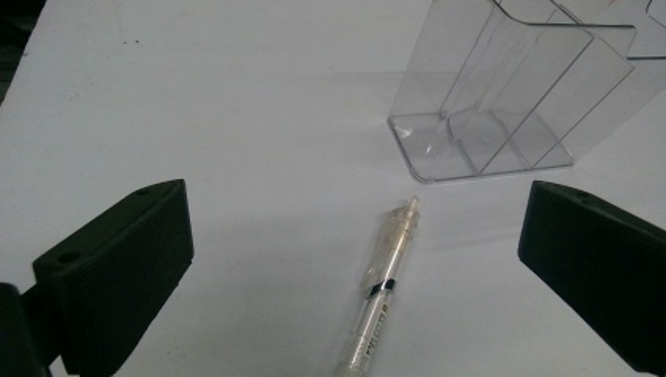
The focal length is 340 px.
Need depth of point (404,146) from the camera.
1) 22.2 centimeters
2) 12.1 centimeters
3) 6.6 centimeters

1)

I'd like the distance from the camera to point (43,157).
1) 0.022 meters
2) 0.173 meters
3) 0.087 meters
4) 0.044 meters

2)

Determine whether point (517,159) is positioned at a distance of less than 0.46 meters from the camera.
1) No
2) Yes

2)

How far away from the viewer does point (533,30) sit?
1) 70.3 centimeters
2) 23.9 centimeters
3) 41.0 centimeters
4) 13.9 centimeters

4)

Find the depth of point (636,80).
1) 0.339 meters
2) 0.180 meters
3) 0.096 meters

2)

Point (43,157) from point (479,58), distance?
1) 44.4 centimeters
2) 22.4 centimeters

2)

